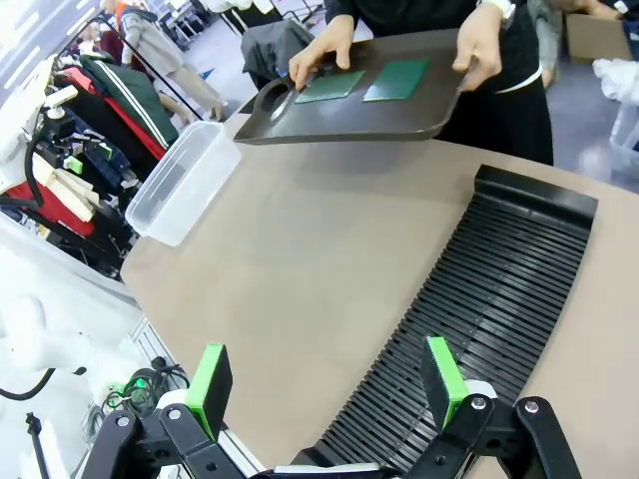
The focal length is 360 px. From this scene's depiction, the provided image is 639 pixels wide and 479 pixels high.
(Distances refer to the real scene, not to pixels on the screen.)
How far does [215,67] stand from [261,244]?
4.25 meters

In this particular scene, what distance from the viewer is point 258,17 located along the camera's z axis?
2106 millimetres

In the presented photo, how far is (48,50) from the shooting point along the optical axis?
3830 mm

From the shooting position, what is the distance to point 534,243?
1.326 ft

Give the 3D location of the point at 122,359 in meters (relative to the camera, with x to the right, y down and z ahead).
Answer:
(-0.563, 0.318, 0.883)

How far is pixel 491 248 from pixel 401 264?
0.439 ft

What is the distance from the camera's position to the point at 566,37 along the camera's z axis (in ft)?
4.84

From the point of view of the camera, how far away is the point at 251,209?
2.509 feet

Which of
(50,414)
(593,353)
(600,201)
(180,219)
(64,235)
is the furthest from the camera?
(64,235)

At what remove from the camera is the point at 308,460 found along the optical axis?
0.39m

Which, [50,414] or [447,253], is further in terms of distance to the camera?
[50,414]

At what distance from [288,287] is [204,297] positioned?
0.21m

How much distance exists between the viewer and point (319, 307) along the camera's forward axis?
55.2 centimetres

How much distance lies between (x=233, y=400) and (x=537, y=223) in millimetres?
531

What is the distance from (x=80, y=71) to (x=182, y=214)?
133.1 centimetres

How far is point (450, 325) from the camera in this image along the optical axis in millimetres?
415

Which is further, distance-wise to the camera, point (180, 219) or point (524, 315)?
point (180, 219)

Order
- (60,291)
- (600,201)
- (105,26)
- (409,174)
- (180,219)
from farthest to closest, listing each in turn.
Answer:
(105,26) → (60,291) → (180,219) → (409,174) → (600,201)

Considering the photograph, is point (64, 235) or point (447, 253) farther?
point (64, 235)

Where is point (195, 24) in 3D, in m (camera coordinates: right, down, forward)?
(-2.514, -4.467, 5.945)

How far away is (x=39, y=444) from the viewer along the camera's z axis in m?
0.85

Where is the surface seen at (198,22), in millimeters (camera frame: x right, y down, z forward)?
(-2454, -4507, 5942)

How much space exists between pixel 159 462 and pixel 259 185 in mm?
737
